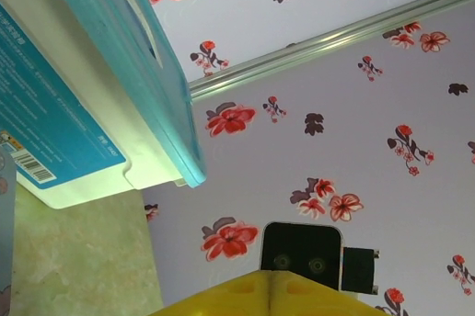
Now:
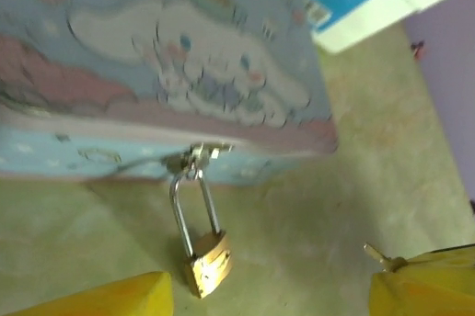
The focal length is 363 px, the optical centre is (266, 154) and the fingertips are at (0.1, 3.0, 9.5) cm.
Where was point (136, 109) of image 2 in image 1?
out of view
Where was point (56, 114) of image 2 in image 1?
out of view
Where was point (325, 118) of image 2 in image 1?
[0, 289]
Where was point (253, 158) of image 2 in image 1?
out of view
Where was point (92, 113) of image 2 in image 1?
out of view
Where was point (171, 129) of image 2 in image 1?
out of view
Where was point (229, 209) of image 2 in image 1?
out of view
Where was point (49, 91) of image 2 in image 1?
out of view
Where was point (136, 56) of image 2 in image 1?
out of view
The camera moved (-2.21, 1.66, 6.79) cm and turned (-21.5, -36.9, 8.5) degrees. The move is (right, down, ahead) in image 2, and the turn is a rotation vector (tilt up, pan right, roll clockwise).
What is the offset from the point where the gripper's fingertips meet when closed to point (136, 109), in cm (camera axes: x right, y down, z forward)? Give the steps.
In image 1: out of view, so can't triangulate
Estimated depth ~ 13.3 cm
Right of the camera = (x - centre x) * depth / focal length = (136 - 266) * 13.3 / 363 = -4.8 cm
Down from the camera = (y - centre y) * depth / focal length = (109 - 154) * 13.3 / 363 = -1.6 cm
Offset = (right, down, depth) - fingertips = (-4.8, -1.6, 13.3) - (0.1, 3.0, 9.5) = (-4.9, -4.6, 3.8) cm
Is that point where the fingertips would close? no
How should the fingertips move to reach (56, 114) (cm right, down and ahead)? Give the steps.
In image 1: out of view, so can't triangulate
Estimated depth ~ 11.3 cm
Right of the camera = (x - centre x) * depth / focal length = (56 - 266) * 11.3 / 363 = -6.5 cm
Down from the camera = (y - centre y) * depth / focal length = (114 - 154) * 11.3 / 363 = -1.2 cm
Offset = (right, down, depth) - fingertips = (-6.5, -1.2, 11.3) - (0.1, 3.0, 9.5) = (-6.6, -4.2, 1.8) cm
Is that point where the fingertips would close? no
